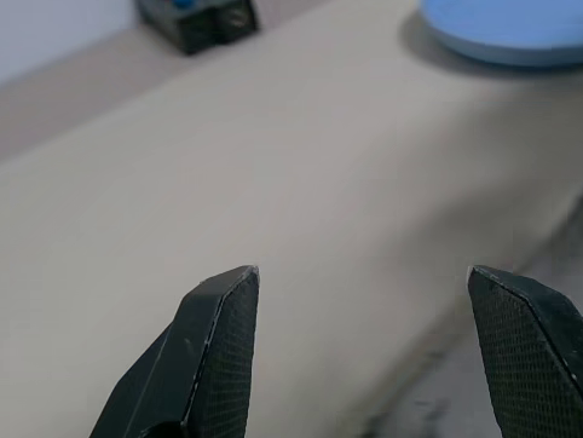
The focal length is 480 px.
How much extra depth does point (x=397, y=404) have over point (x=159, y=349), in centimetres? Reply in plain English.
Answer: Point (x=397, y=404) is 8.1 centimetres farther back.
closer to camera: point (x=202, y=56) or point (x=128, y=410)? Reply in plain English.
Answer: Point (x=128, y=410) is in front.
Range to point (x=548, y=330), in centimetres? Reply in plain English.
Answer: Roughly 6.9 centimetres.
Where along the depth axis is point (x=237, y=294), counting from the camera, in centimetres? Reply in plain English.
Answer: Point (x=237, y=294) sits about 8.5 centimetres away.
